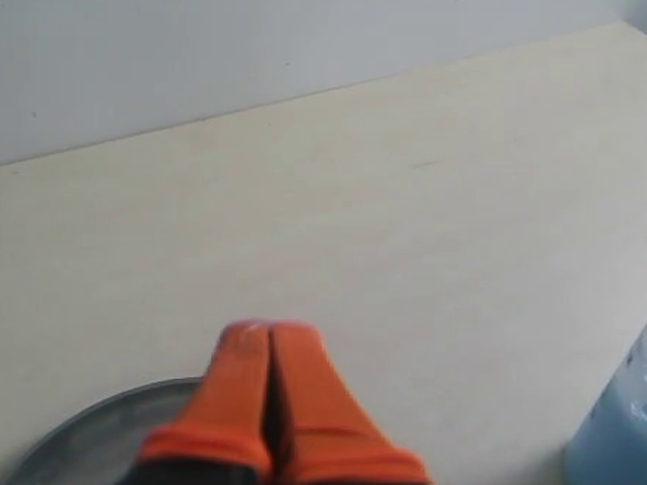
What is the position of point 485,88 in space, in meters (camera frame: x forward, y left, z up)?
(0.792, -0.177, 0.169)

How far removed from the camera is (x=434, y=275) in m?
0.573

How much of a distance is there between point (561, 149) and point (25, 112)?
50.4 cm

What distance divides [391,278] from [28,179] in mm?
302

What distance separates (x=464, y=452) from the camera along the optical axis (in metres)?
0.467

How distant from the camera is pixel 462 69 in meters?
0.813

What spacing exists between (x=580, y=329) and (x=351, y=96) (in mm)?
321

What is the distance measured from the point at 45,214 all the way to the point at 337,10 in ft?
1.046

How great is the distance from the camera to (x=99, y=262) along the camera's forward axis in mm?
520

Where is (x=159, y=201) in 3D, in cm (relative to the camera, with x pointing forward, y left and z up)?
(57.7, 13.4, 3.3)

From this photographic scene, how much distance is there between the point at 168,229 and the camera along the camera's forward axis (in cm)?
55.6

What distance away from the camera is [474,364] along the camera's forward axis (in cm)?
51.7

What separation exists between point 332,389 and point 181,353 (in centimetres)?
39.8

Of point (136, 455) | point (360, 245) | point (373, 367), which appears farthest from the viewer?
point (360, 245)

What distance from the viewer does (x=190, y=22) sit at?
1.867ft

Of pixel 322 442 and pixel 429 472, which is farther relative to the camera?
pixel 429 472

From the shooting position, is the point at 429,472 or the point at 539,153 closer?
the point at 429,472

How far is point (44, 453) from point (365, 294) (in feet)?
0.811

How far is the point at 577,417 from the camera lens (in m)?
0.502

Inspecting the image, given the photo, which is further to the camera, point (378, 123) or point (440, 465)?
point (378, 123)

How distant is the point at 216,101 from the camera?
64.5 cm

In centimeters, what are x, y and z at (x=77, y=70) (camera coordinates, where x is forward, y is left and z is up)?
(53.8, 19.0, 13.3)

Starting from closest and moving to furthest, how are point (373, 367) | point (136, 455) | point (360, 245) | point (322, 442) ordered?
1. point (322, 442)
2. point (136, 455)
3. point (373, 367)
4. point (360, 245)
